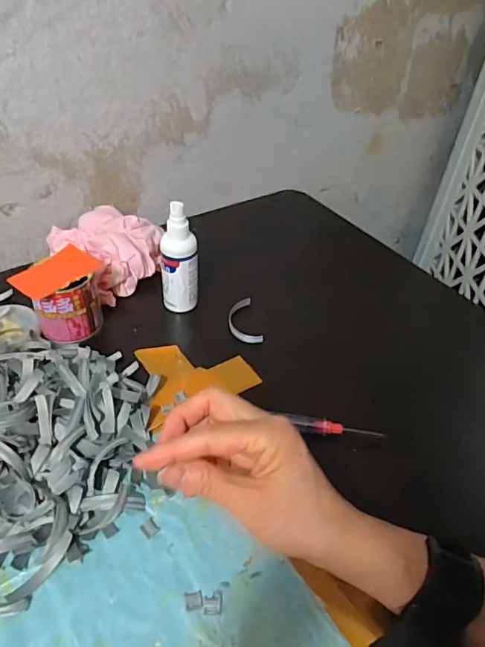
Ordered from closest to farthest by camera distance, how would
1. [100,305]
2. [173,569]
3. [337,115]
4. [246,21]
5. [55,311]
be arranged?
[173,569] < [55,311] < [100,305] < [246,21] < [337,115]

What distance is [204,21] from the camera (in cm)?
55.8

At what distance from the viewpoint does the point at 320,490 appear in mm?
282

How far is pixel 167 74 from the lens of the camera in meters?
0.573

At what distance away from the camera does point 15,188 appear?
54.6 centimetres

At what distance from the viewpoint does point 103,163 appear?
59.0 cm

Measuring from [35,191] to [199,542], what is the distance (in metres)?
0.431

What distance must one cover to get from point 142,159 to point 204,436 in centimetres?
44.8

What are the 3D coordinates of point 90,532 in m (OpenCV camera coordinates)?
(-0.115, 0.158, 0.359)

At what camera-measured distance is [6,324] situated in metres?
0.505

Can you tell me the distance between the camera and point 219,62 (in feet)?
1.971

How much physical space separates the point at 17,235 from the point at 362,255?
1.501ft

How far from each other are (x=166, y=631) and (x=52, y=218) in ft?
1.540

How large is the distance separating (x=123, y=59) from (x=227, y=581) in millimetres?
530

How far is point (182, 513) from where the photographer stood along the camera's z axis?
1.242ft

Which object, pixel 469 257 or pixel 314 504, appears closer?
pixel 314 504

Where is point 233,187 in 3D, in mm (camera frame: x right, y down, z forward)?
(-13, -210, 733)

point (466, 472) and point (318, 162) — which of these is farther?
point (318, 162)

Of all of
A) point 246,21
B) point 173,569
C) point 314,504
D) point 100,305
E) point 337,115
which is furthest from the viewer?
point 337,115

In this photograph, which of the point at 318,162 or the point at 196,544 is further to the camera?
the point at 318,162

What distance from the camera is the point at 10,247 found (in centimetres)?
58.4

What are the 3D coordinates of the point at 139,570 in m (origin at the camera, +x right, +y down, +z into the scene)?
(-0.075, 0.179, 0.345)

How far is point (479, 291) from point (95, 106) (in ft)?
2.159
